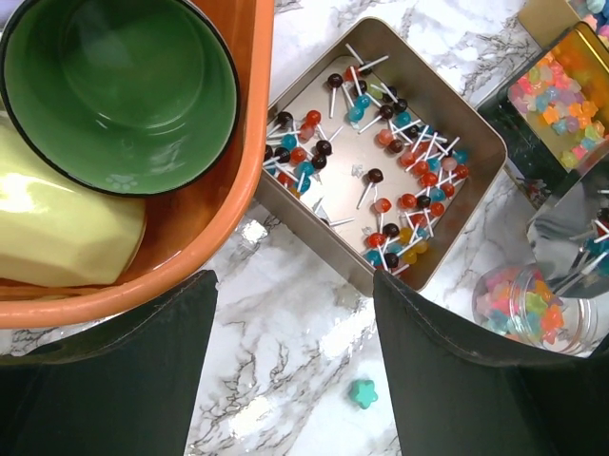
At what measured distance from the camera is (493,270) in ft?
1.24

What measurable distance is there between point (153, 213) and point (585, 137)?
19.35 inches

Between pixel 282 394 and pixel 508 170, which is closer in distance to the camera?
pixel 282 394

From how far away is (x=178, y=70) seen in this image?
0.26 metres

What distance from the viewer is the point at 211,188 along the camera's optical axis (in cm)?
27.8

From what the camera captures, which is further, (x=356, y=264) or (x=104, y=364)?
(x=356, y=264)

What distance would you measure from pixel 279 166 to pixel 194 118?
0.264 ft

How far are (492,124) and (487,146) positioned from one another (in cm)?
4.9

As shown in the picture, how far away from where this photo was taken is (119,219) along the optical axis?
0.21 m

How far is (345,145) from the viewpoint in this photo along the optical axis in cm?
35.6

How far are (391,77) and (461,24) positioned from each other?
0.486 ft

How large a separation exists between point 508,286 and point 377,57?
249 mm

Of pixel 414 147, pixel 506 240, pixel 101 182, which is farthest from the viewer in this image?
pixel 506 240

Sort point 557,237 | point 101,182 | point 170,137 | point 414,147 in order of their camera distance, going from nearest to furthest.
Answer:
point 101,182 < point 170,137 < point 557,237 < point 414,147

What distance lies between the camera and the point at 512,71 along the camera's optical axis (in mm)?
441

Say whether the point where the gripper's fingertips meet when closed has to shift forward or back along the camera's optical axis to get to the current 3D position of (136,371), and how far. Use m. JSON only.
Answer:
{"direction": "back", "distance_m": 0.068}

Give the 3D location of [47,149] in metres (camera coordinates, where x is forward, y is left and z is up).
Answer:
(0.174, 0.123, 0.039)

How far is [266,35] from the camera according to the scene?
162mm

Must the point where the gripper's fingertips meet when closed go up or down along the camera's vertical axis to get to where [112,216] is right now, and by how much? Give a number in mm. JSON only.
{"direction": "up", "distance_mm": 28}

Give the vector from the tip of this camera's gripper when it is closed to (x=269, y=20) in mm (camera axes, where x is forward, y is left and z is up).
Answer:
(15, 10, 113)

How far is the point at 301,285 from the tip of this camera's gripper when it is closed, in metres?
0.17

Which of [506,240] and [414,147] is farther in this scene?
[506,240]

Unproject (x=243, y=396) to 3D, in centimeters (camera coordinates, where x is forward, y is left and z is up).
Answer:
(29.2, 5.0, -13.0)

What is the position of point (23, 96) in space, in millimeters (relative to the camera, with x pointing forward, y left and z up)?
(166, 127, 61)

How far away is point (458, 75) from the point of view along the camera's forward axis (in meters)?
0.42

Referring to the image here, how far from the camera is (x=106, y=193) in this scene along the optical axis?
0.629ft

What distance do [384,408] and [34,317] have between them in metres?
0.29
